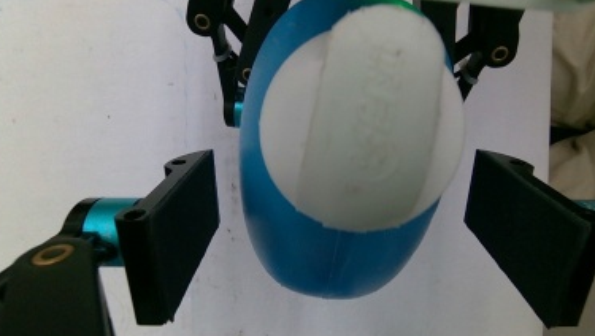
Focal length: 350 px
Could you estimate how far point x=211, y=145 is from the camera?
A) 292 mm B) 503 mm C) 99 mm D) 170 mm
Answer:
A)
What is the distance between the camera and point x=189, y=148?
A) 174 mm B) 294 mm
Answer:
B)
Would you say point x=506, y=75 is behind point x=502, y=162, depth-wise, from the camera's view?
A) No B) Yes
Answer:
B)
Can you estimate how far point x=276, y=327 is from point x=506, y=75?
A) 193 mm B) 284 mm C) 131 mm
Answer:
B)
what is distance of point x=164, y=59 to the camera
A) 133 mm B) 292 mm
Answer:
B)
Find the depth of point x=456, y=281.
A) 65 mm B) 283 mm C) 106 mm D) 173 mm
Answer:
B)
